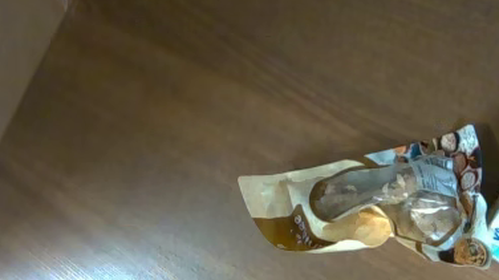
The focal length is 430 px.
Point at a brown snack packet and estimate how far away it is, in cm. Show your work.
Pixel: (401, 194)
Endpoints: (272, 242), (481, 195)
Span in pixels = √((481 − 272)² + (242 − 195)²) = 214 px
Physical span ≈ 18.0 cm
Distance = focal length × physical span / span in pixels = 430 × 18.0 / 214 = 36.2 cm
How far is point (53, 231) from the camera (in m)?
0.497
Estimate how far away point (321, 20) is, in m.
0.450
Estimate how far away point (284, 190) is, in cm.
41.4
